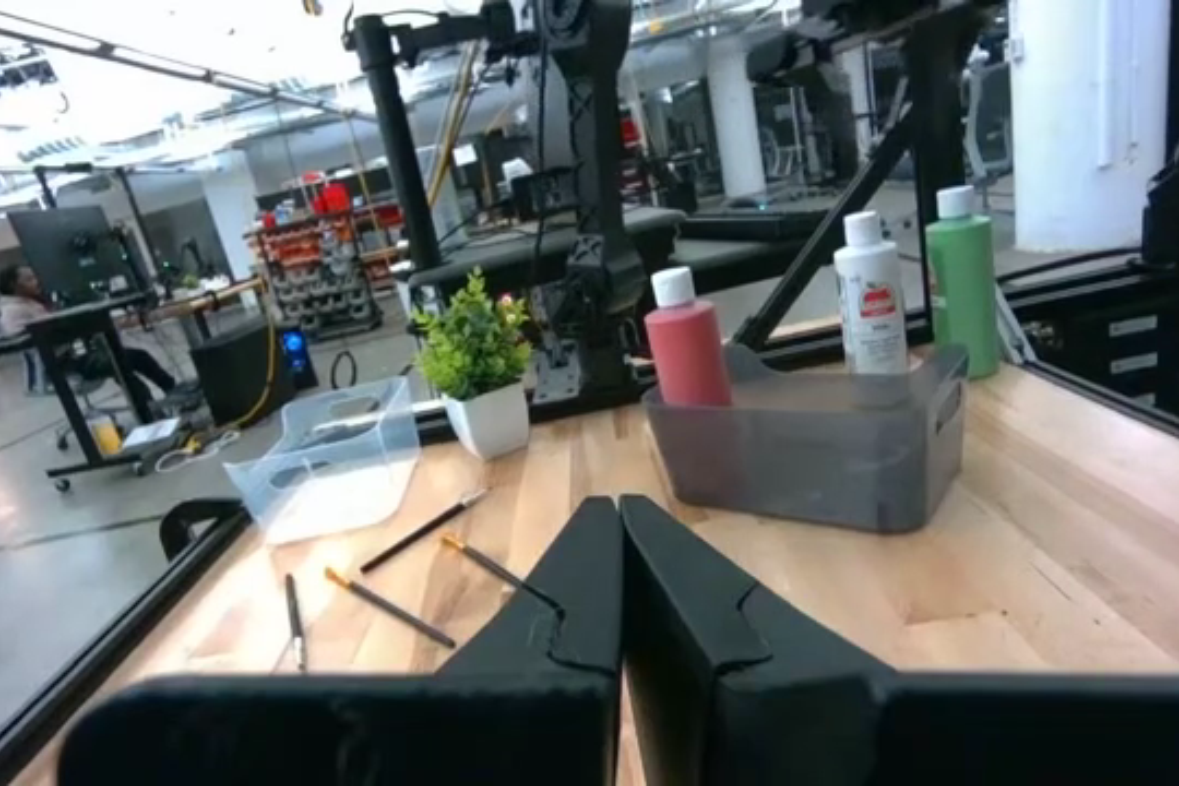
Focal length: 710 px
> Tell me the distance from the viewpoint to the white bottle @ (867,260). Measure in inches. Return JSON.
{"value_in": 20.7}
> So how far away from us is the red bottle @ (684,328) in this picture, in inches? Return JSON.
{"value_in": 19.7}
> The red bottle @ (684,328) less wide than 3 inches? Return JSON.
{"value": true}
